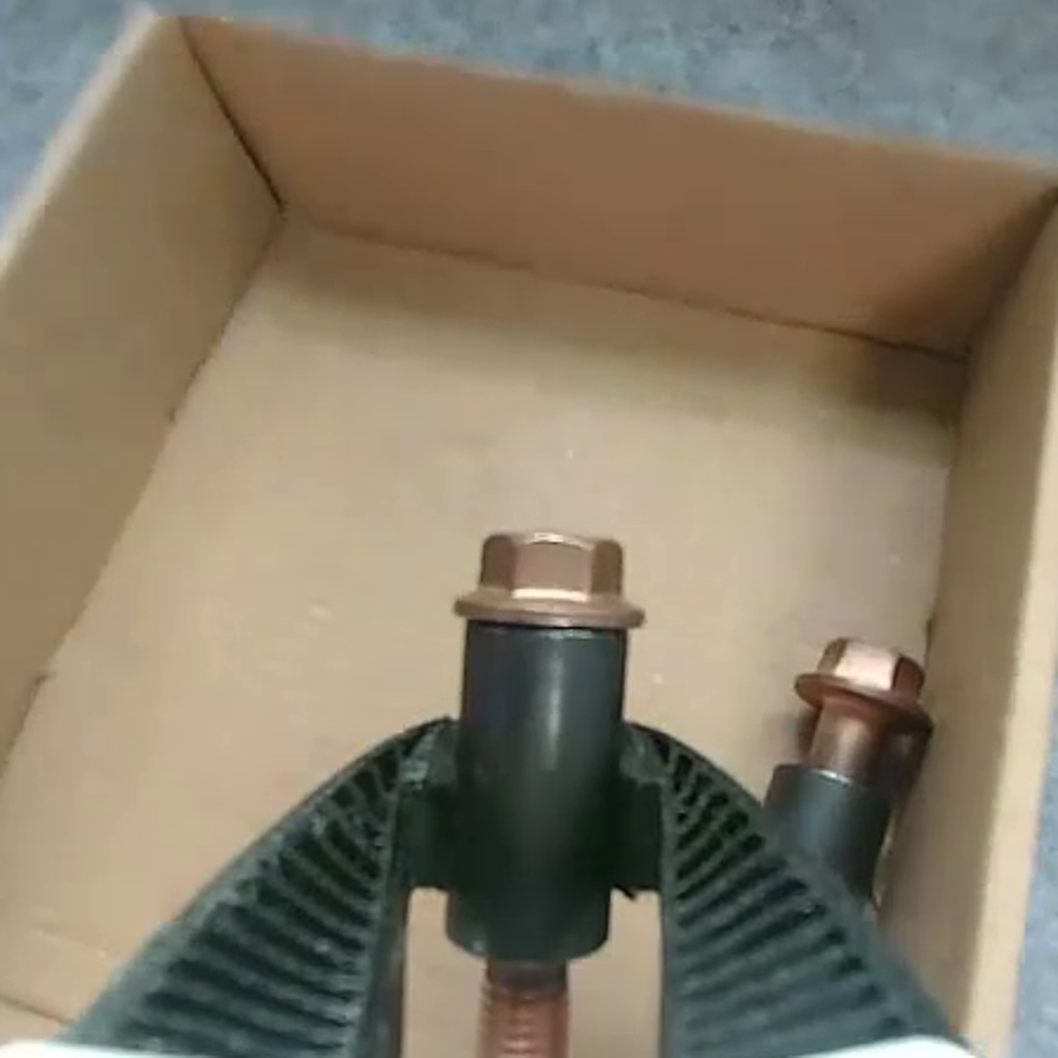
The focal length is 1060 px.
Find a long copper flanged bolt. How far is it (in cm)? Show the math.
Location: (873, 726)
Opposite edges: (795, 688), (926, 735)
Size in the image = √((926 - 795)² + (735 - 688)²) = 139 px
Physical size ≈ 2.0 cm
Depth = focal length · physical size / size in the image = 1060 · 2.0 / 139 = 15.3 cm
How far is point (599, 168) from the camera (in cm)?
17.9
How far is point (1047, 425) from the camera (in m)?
0.14
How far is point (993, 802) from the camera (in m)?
0.12
